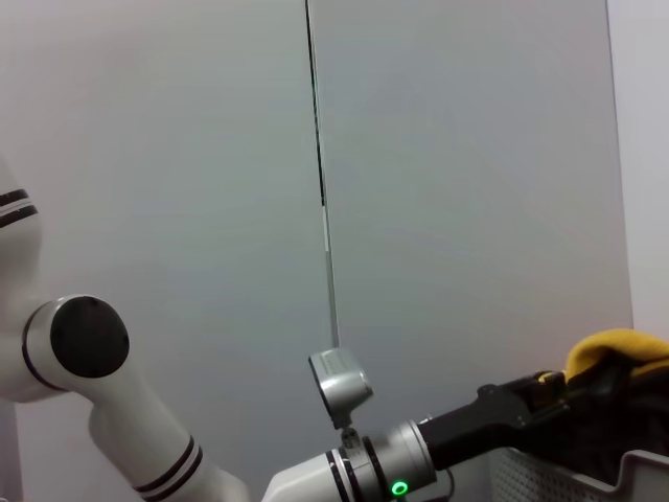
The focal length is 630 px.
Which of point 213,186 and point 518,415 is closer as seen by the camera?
point 518,415

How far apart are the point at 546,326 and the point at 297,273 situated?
0.34 meters

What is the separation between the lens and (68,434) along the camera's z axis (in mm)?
748

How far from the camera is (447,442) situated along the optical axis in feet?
1.75

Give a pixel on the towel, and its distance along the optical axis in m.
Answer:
[633,342], 0.613 m

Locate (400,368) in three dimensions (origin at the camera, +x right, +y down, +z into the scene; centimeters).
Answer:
(7.4, 14.5, 79.1)

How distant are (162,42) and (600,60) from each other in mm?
571

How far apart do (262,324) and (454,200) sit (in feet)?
0.95

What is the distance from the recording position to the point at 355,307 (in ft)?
2.57

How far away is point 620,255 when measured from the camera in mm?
863

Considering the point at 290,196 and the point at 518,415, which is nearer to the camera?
the point at 518,415

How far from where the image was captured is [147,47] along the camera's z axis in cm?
77.4

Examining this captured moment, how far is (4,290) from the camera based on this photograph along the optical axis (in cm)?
46.8

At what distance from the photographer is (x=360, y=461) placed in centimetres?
51.1

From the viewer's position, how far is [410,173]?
80.4cm

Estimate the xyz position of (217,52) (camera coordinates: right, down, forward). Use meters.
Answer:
(-0.152, -0.246, 0.783)

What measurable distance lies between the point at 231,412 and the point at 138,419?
0.28m
